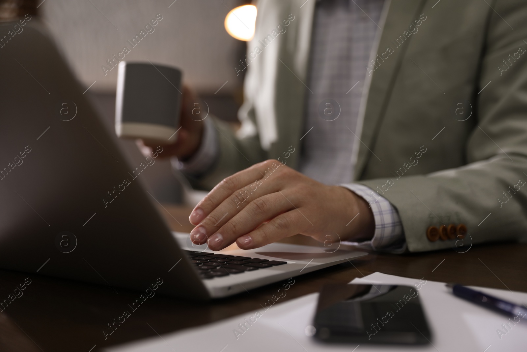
The shirt cuff located at (382, 222) has a width of 7.7 cm.
The glowing lamp is approximately 10.1 cm in width.
The shirt cuff located at (382, 222) lies at a distance from the black smartphone located at (370, 314) of about 21.6 cm.
Between the shirt cuff located at (382, 222) and the laptop keyboard, the one lying at greater depth is the shirt cuff.
The black smartphone located at (370, 314) lies at roughly 32.7 cm from the camera.
The distance of the glowing lamp located at (241, 22) from the laptop keyboard located at (226, 263) is about 121.3 cm.
